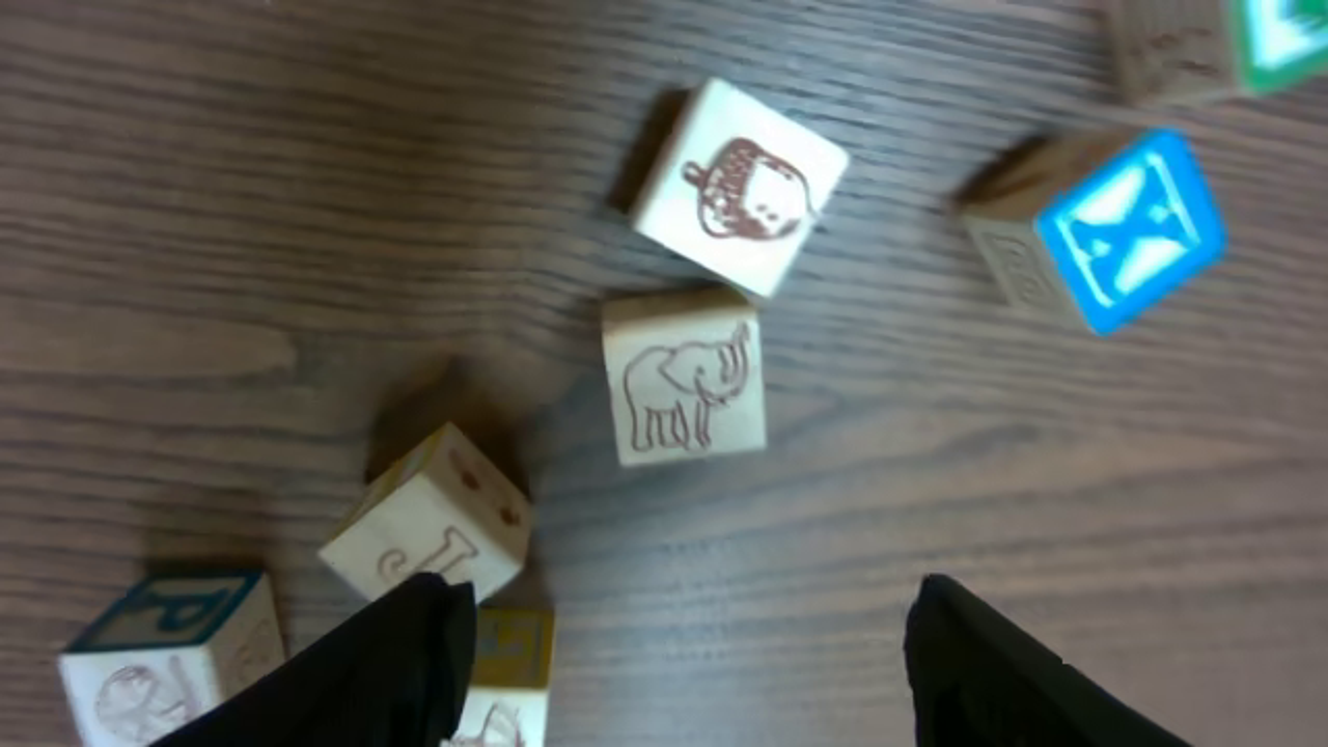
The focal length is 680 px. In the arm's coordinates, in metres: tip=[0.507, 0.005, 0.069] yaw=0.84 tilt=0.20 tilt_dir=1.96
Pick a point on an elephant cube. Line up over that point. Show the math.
Elephant cube: at (685, 374)
Where the gripper would land: (642, 473)
Error right in the image ≈ 0.009 m
Error up in the image ≈ 0.021 m
Image right, in the arm's axes = (cos(yaw), sin(yaw)) = (cos(0.84), sin(0.84)) = (0.667, 0.745)
Image up, in the arm's axes = (-sin(yaw), cos(yaw)) = (-0.745, 0.667)
Move = error right · image right + error up · image up = 0.009 · (0.667, 0.745) + 0.021 · (-0.745, 0.667) = (-0.010, 0.021) m
New position = tip + move = (0.507, 0.005) + (-0.010, 0.021) = (0.497, 0.026) m
Length of the move = √((-0.010)² + 0.021²) = 0.023 m
Lined up to begin with (within 0.02 m)? 0.023 ≥ 0.02, so no
